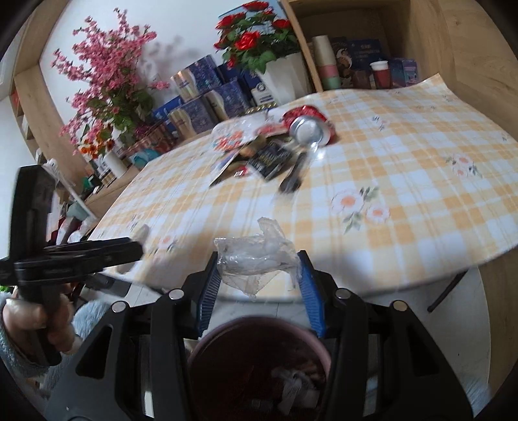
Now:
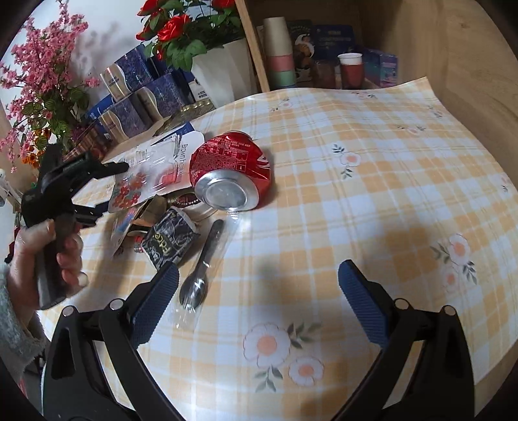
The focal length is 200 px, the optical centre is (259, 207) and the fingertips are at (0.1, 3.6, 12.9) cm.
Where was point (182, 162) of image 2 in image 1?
[273, 122]
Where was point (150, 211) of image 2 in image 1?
[255, 144]
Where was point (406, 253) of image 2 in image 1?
[425, 158]
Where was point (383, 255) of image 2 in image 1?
[411, 159]
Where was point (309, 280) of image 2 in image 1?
[368, 170]
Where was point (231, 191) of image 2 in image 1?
[314, 129]
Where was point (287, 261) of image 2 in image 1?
[352, 163]
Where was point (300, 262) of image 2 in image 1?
[360, 163]
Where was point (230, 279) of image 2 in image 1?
[317, 175]
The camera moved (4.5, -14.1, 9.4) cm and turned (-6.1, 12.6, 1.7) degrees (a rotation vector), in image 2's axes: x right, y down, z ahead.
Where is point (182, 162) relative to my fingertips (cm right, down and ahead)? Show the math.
Same point in image 1: (273, 122)
Lens distortion: too large to triangulate
Estimated depth ≈ 24.5 cm
Right of the camera ≈ -10.2 cm
Down from the camera ≈ -5.9 cm
From the fingertips = (right, down, depth) − fingertips = (-10.2, -5.9, 24.5) − (0.1, 3.6, 12.9) = (-10.3, -9.5, 11.6) cm
Would closing now pinch that exact spot? no
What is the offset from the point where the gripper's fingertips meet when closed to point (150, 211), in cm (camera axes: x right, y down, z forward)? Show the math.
Same point in image 1: (255, 144)
Lens distortion: large, but it mostly cancels out here
Without the rotation = (255, 144) rotated by (6.1, -12.6, -1.7) degrees = (207, 118)
Parallax in y = 118 − 211 = -93 px
Pixels from centre = 118 − 207 = -89 px
Depth = (focal length × move down − pixels from centre × move ahead) ÷ parallax = (200 × (-14.1) − (-89) × 9.4) ÷ (-93) = (-2820 − (-836.6)) ÷ (-93) = -1983.4 ÷ (-93) = 21.3 cm
Right of the camera ≈ -13.1 cm
Down from the camera ≈ 0.5 cm
From the fingertips = (right, down, depth) − fingertips = (-13.1, 0.5, 21.3) − (0.1, 3.6, 12.9) = (-13.2, -3.1, 8.4) cm
Would closing now pinch that exact spot? no
